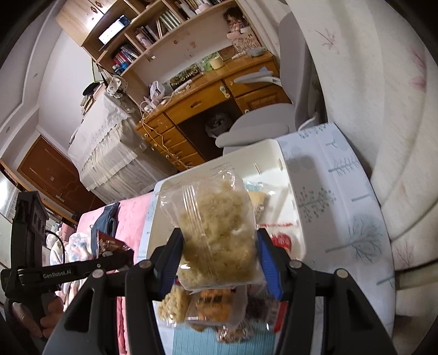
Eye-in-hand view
Checking: how far is point 251,257 from the orange-brown snack pack @ 210,308? Answer: 20.8 cm
Checking: how far is point 195,305 from point 181,104? Answer: 114.2 cm
Checking: how far is point 188,160 from point 211,200? Answer: 145.6 cm
Checking: how far is point 160,262 from point 340,164? Answer: 38.3 cm
